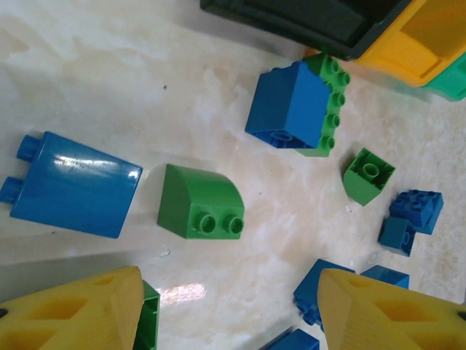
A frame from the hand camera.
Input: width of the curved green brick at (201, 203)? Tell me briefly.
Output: Just about 4.1 centimeters.
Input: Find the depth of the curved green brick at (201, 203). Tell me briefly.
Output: It's about 12.5 centimeters away.
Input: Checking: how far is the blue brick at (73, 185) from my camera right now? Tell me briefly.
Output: It's roughly 10.6 centimeters from the lens.
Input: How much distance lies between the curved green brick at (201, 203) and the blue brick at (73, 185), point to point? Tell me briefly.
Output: They're about 5.0 centimeters apart.
